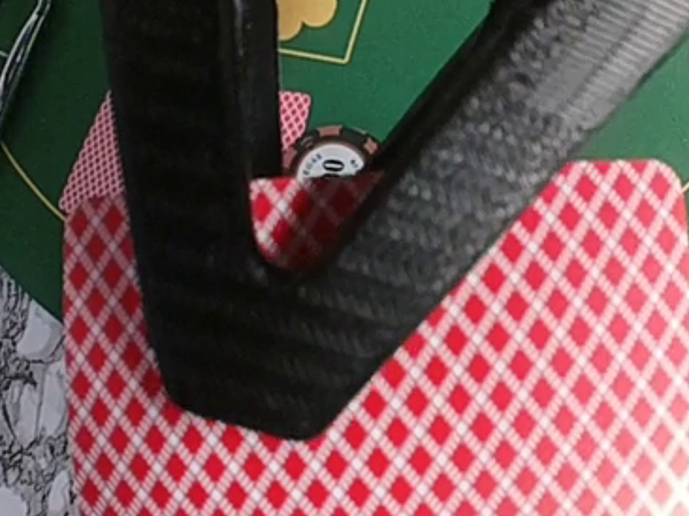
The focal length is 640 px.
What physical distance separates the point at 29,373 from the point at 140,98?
24.6cm

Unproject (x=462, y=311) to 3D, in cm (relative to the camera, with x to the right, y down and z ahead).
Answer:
(1.0, 0.5, 5.5)

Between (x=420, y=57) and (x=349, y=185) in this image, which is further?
(x=420, y=57)

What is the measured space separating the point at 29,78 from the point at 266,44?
23.5 centimetres

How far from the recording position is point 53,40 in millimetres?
262

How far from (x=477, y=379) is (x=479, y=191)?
17mm

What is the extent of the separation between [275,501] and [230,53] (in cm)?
3.8

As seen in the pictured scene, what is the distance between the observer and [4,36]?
26.6 cm

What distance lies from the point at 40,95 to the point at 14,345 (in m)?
0.111

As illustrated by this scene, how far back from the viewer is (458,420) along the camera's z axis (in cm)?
5.4

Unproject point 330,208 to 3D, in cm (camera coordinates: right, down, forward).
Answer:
(-0.1, -0.4, 5.3)

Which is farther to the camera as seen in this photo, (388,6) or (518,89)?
(388,6)

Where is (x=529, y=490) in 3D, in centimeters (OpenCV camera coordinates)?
(1.6, 2.1, 5.2)

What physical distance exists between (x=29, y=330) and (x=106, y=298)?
0.741 ft

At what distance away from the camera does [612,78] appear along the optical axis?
4.2 cm

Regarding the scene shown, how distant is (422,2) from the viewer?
0.239 meters

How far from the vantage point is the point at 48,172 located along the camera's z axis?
25.5 centimetres

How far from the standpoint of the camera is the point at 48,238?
25.1 centimetres

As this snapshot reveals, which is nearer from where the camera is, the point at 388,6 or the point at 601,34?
the point at 601,34

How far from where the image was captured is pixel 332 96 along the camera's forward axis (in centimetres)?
24.0

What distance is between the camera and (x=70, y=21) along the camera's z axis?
26.2cm
